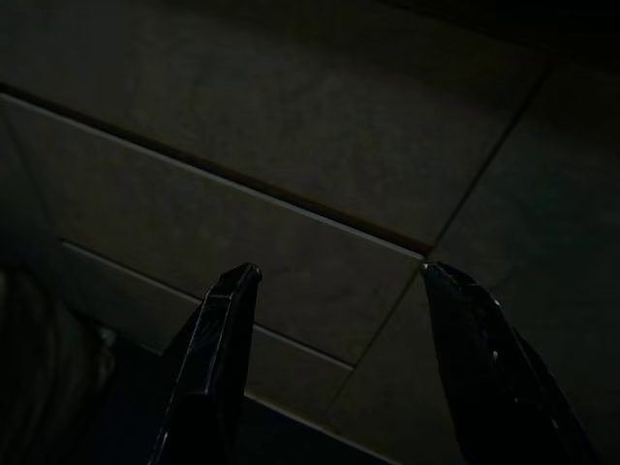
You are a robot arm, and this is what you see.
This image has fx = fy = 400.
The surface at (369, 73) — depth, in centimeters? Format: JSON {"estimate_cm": 24.9}
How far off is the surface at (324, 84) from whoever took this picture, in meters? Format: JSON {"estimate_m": 0.262}
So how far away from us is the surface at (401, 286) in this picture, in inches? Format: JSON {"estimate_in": 15.0}
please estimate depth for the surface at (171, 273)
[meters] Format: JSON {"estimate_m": 0.497}
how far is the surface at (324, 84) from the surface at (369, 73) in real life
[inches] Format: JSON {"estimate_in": 1.2}
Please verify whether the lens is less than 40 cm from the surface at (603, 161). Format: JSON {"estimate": true}
